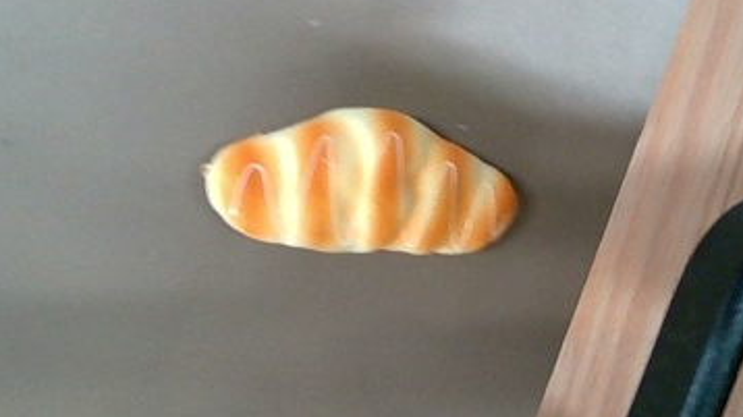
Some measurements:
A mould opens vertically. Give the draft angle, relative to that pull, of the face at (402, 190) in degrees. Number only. 76
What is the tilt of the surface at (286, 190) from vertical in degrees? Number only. 79
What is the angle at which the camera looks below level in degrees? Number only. 76
